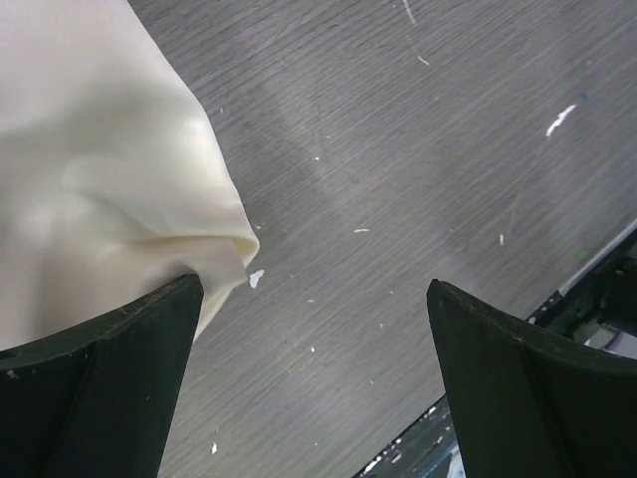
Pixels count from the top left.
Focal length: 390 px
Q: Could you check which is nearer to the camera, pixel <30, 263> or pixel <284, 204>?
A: Going with pixel <30, 263>.
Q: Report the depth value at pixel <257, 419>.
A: About 230 millimeters from the camera.
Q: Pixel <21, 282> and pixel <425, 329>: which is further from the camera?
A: That's pixel <425, 329>.
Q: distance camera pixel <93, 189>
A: It's roughly 136 millimeters from the lens.
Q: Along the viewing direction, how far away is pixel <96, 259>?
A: Around 142 millimeters.
